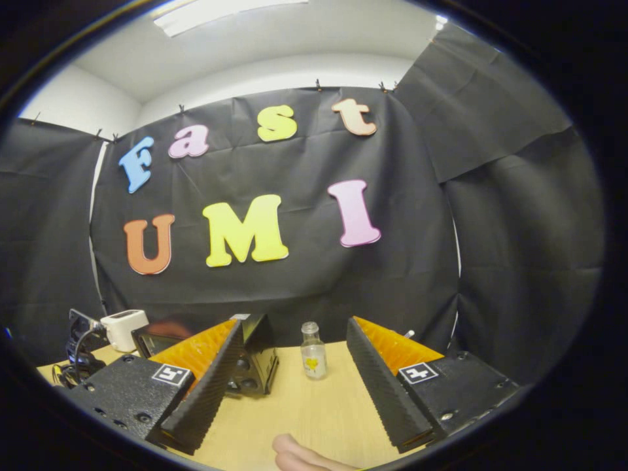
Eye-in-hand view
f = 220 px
Between the point at <129, 218> and the oven seen at <258, 356>, which is at greater depth?
a) the oven seen at <258, 356> b) the point at <129, 218>
Answer: b) the point at <129, 218>
Is it more than 2 m from the camera to the point at <260, 260>?
a) Yes b) No
Answer: b) No
Could you tell me how far apart the point at <129, 218> and the oven seen at <258, 356> really are?
a) 0.476 m b) 0.237 m c) 0.956 m d) 1.918 m
Answer: c) 0.956 m
In this image, is the point at <449, 337> over 1.2 m away from the camera?
a) Yes b) No
Answer: b) No
distance from camera to the point at <299, 257>?
a) 0.492 m b) 0.820 m
Answer: b) 0.820 m
How far away does the point at <210, 189> sit from the point where this was shot?
a) 0.850 m b) 1.778 m c) 1.229 m d) 0.587 m
Answer: a) 0.850 m
What is the depth value of the point at <171, 246>?
a) 0.772 m b) 0.455 m c) 1.310 m
Answer: a) 0.772 m
If you measured straight from the point at <299, 257> to the point at <260, 260> with a ruler, what would you get?
a) 0.075 m b) 0.157 m
Answer: b) 0.157 m
